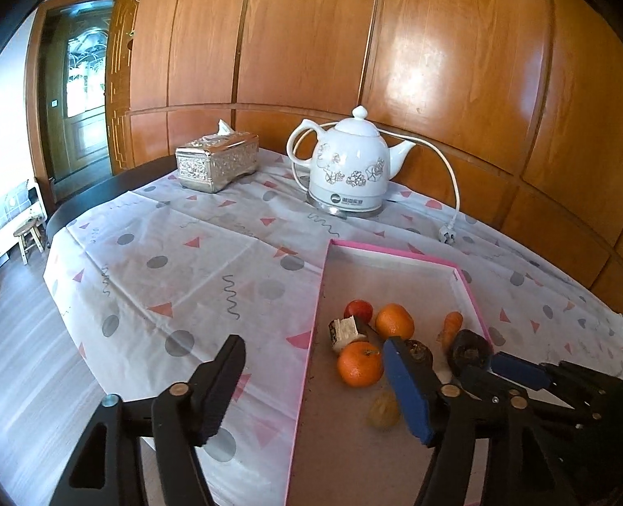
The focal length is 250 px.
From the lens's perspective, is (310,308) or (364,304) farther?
(310,308)

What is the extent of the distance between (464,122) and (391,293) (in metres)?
0.409

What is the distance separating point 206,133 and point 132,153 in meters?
0.654

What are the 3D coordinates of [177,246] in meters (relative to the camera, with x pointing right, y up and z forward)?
(-0.192, 0.012, 0.328)

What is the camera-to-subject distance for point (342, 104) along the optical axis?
0.515 metres

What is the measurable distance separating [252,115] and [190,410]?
73.2cm

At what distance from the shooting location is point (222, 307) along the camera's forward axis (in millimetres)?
248

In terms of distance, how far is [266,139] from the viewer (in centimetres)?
65.4

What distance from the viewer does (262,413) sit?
16.5 centimetres

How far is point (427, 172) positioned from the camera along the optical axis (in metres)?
0.500

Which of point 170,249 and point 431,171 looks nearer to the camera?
point 170,249

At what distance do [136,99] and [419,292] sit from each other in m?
1.336

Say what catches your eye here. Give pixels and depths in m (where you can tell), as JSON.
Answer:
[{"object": "grey wood-look floor", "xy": [23, 355]}, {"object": "pale tablecloth", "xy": [192, 264], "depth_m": 0.300}, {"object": "embossed silver tissue box", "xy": [217, 161], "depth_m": 0.458}, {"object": "white floral electric kettle", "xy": [350, 165], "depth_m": 0.397}, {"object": "small stool", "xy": [26, 227]}, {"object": "plug", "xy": [447, 234], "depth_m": 0.415}]

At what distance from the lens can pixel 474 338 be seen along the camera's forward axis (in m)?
0.202

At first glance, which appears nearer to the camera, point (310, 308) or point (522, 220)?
point (310, 308)

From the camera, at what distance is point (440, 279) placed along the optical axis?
0.319 meters

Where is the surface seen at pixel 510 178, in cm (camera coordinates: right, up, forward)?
(43.0, 17.3, 40.9)

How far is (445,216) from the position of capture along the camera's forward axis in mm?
484
